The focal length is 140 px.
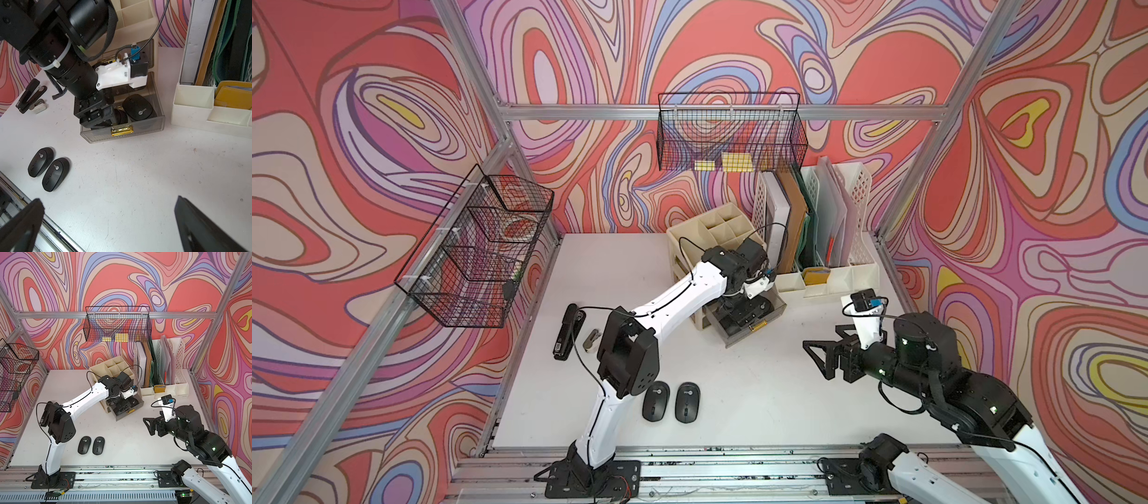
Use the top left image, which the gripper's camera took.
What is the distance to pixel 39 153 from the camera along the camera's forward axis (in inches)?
17.51

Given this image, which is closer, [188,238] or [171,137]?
[188,238]

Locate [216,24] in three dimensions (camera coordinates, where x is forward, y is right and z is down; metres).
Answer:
(0.283, 0.167, -0.176)

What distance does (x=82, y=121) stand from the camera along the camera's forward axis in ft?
0.871

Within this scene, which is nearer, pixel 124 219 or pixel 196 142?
pixel 124 219

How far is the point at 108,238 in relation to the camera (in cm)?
33.0

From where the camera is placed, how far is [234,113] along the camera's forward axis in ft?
1.252

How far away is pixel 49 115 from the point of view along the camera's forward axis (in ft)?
1.830

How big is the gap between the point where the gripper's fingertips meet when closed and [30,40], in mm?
199

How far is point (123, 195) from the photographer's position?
1.214 feet

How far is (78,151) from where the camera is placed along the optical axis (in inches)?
17.87

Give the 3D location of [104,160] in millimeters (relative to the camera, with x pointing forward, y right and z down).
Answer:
(424, -66, 98)

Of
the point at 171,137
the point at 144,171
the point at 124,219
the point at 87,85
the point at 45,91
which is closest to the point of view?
the point at 87,85

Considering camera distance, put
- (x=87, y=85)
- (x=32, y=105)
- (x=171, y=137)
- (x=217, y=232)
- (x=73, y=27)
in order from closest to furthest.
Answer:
(x=217, y=232)
(x=73, y=27)
(x=87, y=85)
(x=171, y=137)
(x=32, y=105)

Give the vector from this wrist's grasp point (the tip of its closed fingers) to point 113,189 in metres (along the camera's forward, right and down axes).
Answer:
(0.286, -0.026, 0.108)

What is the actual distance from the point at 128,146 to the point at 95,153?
0.351 ft

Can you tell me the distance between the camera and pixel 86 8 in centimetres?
17.1

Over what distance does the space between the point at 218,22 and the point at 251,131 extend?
24.9cm

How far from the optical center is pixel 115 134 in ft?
1.101

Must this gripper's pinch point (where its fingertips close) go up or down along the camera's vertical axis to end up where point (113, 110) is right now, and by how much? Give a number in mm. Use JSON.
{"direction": "up", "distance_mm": 77}

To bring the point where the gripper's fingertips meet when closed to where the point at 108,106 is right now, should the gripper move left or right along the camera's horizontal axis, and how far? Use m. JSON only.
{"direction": "left", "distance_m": 0.024}

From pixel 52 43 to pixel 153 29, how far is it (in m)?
0.190

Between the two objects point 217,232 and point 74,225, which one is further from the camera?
point 74,225

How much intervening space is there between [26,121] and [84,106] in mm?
468

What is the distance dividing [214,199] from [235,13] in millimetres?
338

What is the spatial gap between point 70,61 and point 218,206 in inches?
15.89

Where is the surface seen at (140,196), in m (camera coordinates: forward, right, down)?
(0.363, 0.035, 0.166)
